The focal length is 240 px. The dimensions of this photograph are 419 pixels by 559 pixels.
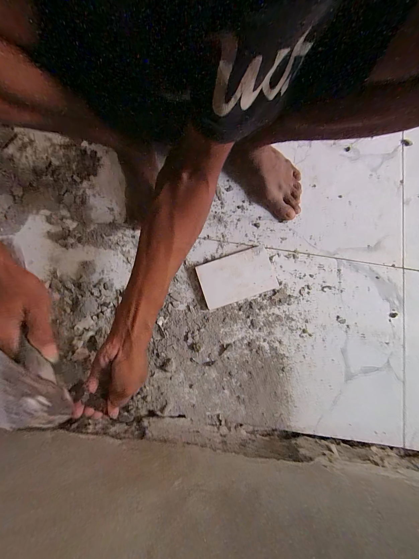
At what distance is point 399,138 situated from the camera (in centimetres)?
52.2

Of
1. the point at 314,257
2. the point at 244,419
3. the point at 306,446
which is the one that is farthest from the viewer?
the point at 314,257

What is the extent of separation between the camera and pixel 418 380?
0.43 metres

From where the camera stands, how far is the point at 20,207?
0.48m

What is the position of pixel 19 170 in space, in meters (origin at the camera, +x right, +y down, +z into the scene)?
(-0.401, -0.229, 0.496)

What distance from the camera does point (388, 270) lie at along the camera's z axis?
47.2 cm

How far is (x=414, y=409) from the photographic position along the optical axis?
41.8 centimetres

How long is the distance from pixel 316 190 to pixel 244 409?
46.3 cm

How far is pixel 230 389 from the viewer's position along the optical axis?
16.89 inches

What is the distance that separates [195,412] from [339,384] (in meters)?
0.27

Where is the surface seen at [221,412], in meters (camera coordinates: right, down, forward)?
(0.021, 0.238, 0.422)

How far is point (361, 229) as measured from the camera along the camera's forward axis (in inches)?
19.11

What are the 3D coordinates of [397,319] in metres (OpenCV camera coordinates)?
(0.358, 0.076, 0.449)

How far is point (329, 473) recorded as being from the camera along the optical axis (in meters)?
0.31

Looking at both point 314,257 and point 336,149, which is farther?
point 336,149

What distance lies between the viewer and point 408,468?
0.35 meters

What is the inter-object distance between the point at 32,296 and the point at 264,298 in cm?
36.6

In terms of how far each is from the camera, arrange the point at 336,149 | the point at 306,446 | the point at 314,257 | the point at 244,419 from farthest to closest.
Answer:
the point at 336,149 → the point at 314,257 → the point at 244,419 → the point at 306,446

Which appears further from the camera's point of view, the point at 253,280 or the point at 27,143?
the point at 27,143

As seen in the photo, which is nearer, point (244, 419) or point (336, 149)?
point (244, 419)

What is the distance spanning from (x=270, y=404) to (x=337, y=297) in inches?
9.45

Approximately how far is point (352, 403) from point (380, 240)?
1.050 ft

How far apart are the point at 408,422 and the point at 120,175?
0.72m
